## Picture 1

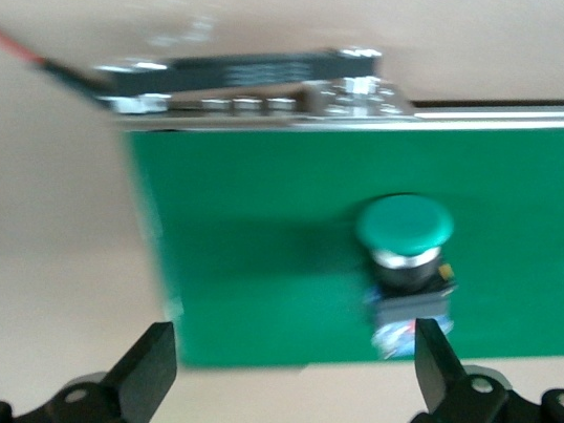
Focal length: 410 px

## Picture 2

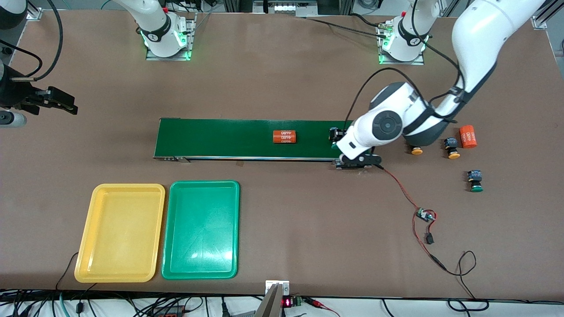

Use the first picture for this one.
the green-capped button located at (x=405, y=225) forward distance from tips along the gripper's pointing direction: 2.7cm.
